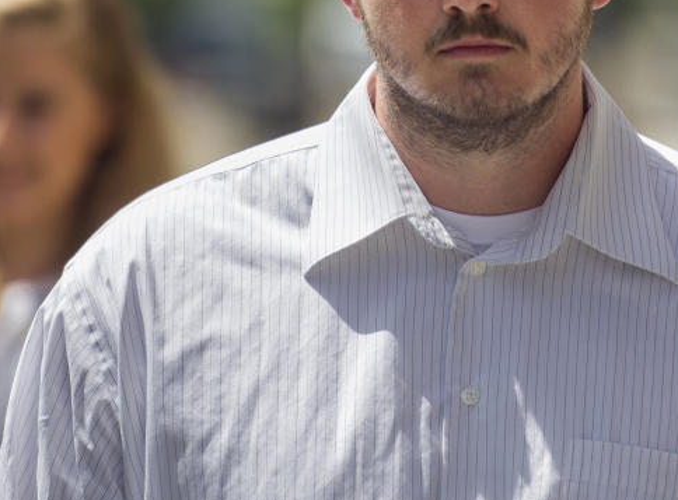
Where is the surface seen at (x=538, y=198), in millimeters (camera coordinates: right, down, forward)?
(261, -68, 5103)

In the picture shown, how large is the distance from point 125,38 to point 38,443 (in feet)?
13.7

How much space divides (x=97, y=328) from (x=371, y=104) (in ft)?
1.80

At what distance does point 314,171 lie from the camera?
5139 mm

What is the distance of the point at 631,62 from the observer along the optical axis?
45.1 m

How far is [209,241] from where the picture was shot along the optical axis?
16.3 feet

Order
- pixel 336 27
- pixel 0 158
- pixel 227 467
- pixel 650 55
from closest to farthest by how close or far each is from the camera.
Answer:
pixel 227 467 → pixel 0 158 → pixel 650 55 → pixel 336 27

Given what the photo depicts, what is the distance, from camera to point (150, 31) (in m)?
40.6

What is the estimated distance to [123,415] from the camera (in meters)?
4.88

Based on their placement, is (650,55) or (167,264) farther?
(650,55)

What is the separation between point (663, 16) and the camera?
2227 inches

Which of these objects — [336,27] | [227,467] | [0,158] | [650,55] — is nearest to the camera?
[227,467]

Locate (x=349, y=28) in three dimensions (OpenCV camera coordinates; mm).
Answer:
(200, -4231, 74778)

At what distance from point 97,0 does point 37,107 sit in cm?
51

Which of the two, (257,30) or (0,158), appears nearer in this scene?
(0,158)

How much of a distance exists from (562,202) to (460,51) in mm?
282

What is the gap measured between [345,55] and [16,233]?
5366 centimetres

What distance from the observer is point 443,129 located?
16.1 ft

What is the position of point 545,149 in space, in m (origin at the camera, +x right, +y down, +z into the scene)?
(0.27, -0.13, 5.07)

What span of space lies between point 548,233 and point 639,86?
44365 millimetres

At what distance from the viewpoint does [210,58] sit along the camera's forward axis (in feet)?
198

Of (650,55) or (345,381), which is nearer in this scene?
(345,381)

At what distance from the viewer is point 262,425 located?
15.7 feet
